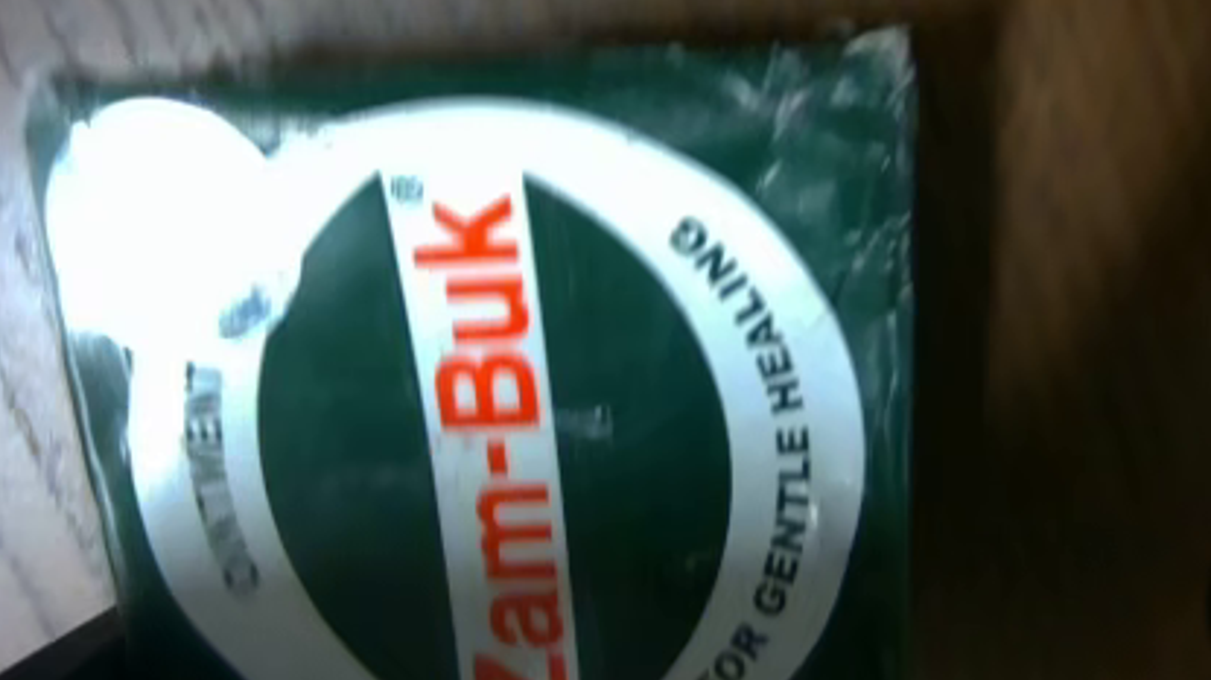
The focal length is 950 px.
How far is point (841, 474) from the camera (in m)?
0.072
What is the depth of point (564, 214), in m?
0.067
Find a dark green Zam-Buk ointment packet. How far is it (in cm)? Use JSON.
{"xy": [485, 299], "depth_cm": 6.8}
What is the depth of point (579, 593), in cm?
7.3
